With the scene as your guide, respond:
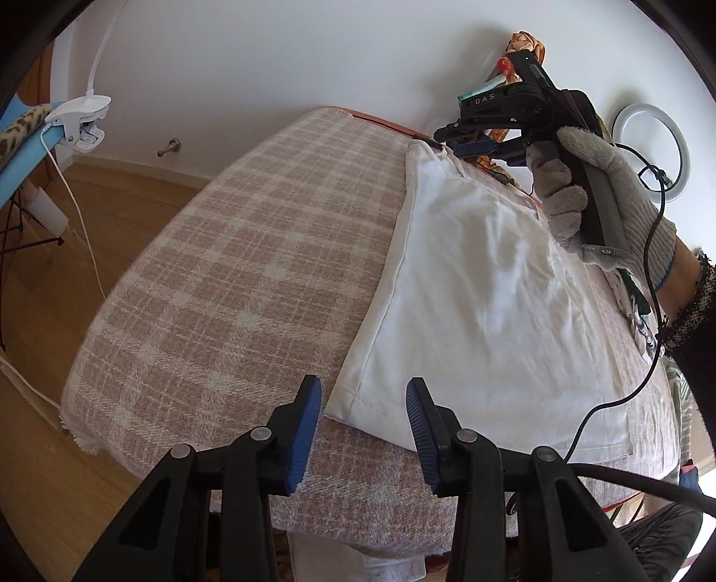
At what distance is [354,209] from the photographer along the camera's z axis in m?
0.24

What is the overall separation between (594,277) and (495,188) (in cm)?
28.4

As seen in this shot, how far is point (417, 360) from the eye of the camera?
16.5 cm

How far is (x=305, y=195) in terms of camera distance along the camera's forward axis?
9.14 inches

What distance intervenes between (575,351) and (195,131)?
92.8 centimetres

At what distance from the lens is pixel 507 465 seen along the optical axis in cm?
6.2

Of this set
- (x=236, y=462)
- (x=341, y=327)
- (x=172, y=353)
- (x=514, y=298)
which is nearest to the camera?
(x=236, y=462)

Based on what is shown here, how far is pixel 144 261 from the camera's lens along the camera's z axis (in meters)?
0.15

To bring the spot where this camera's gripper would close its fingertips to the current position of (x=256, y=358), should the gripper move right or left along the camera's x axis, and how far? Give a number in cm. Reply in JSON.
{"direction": "left", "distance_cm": 5.7}

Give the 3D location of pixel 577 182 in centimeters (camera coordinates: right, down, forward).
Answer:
(16.8, -9.9, 14.8)

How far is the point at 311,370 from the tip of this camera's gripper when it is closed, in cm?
3.1

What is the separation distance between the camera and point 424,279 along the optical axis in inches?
8.11

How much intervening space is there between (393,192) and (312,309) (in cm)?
18.3

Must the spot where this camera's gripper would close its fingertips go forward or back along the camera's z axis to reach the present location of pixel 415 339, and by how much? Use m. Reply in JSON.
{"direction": "forward", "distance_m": 0.043}

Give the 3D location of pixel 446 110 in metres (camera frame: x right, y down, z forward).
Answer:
(0.179, -0.420, 0.448)

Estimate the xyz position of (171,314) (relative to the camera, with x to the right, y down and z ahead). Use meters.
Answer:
(-0.114, 0.003, 0.137)

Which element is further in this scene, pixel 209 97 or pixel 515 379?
pixel 209 97

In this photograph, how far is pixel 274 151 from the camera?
26.9 centimetres

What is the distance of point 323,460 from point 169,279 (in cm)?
14.5

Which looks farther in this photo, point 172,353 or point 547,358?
point 547,358

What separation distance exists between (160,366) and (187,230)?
109 millimetres

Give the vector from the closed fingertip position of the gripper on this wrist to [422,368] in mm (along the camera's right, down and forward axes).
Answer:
(38, 1, 33)

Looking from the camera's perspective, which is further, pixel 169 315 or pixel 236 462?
pixel 169 315

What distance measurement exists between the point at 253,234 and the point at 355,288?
3.41 inches

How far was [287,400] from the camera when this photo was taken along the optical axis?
5.26 inches

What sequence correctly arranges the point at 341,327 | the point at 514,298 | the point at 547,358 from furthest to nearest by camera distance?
the point at 514,298
the point at 547,358
the point at 341,327

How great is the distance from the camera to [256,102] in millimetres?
480
